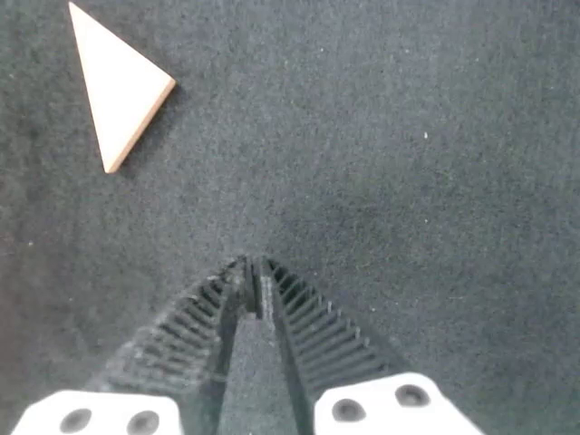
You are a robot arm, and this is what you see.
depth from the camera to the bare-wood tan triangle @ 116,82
12.0 cm
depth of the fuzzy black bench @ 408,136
13.2 cm
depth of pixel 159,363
8.4 cm
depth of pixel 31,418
7.1 cm
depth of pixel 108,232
13.4 cm
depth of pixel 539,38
12.9 cm
